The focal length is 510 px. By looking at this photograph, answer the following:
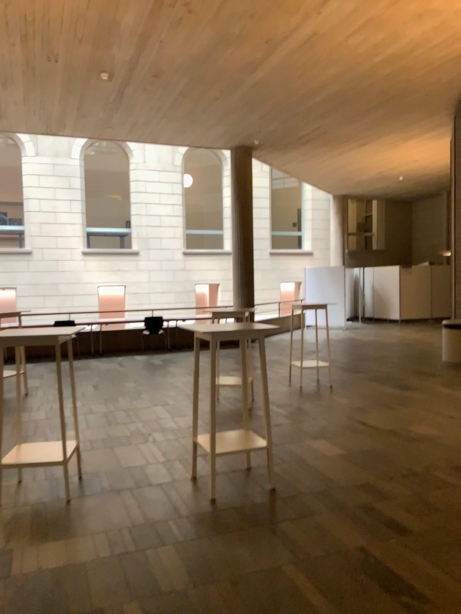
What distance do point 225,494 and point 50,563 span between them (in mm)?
1257

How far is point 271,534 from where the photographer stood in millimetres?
3002

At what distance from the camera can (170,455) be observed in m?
4.39

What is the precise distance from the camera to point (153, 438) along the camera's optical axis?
484 cm

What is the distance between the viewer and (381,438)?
473 cm

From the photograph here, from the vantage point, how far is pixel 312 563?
2691 millimetres

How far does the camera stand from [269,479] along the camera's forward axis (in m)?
3.81

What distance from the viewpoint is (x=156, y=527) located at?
123 inches

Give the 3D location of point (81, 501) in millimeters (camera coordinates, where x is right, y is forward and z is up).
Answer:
(-1030, 3510, -1350)

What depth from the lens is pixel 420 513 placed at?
129 inches

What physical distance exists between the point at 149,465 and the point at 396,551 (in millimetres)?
2090

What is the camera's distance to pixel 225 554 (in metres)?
2.80

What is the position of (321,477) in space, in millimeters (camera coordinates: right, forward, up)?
(686, 3881, -1310)

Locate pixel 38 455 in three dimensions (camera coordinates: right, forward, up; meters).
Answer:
(-1.37, 3.63, -1.07)
